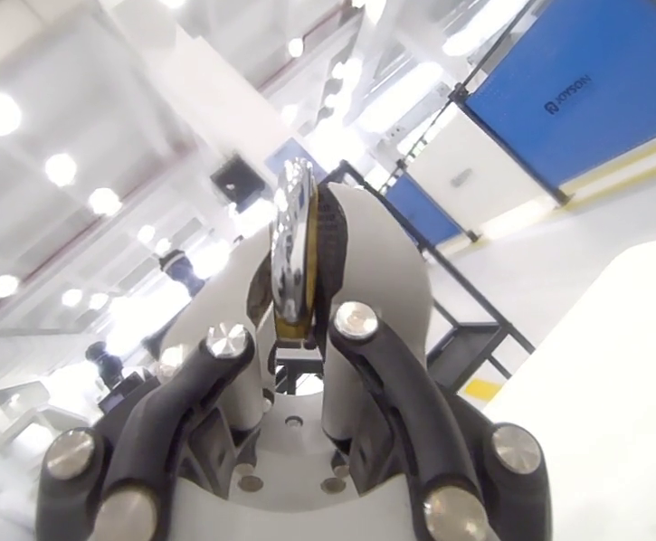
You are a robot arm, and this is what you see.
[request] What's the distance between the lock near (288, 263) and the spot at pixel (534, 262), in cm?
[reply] 302.3 cm
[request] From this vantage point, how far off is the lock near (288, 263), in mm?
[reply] 110 mm
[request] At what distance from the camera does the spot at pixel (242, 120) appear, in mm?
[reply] 2279 mm
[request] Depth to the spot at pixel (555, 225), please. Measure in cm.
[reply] 299.7 cm
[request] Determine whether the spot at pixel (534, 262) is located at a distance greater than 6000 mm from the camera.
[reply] no
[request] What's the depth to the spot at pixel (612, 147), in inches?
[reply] 101.7 in
